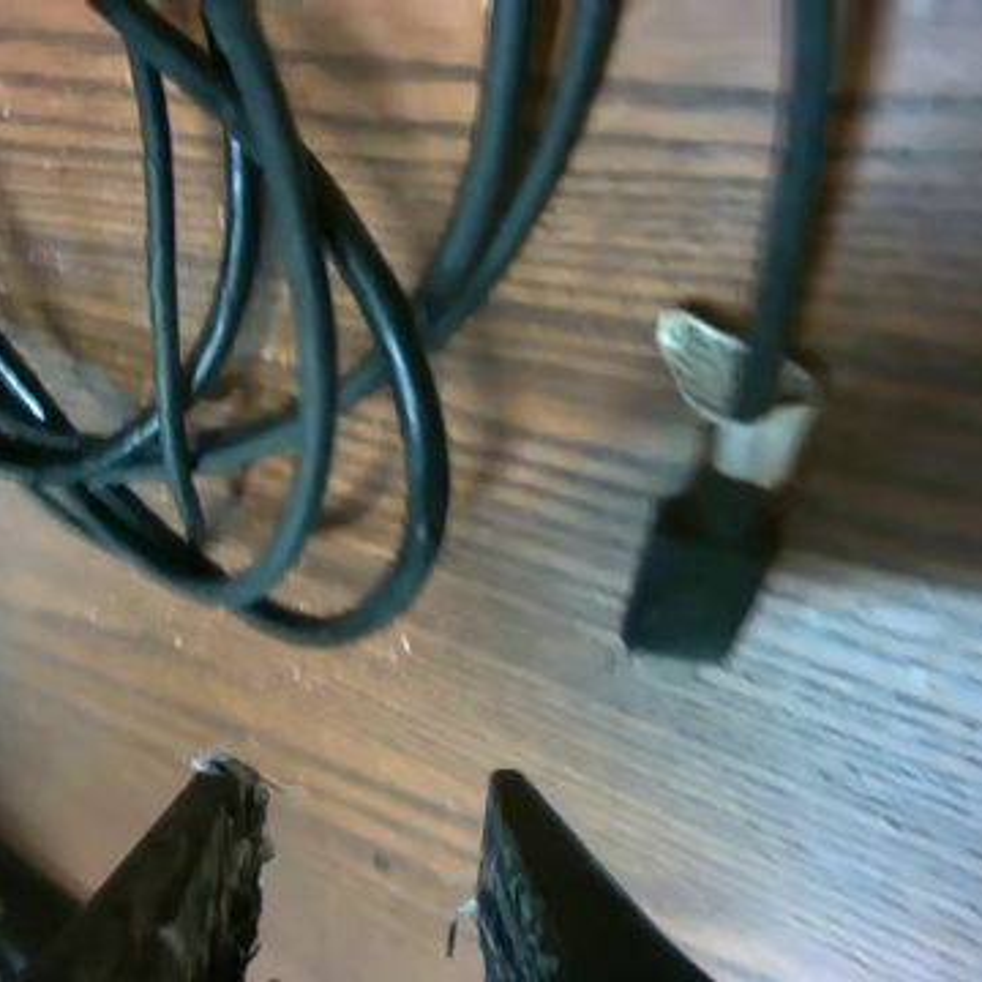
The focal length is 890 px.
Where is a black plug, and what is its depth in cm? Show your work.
Pixel: (707, 557)
Edge pixels: (645, 548), (759, 593)
Size in the image = √((759 - 645)² + (593 - 548)²) = 123 px
Actual size ≈ 1.2 cm
Depth = focal length · actual size / size in the image = 890 · 1.2 / 123 = 8.7 cm
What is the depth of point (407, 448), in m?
0.10
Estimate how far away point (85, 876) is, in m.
0.33
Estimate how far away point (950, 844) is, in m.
0.10
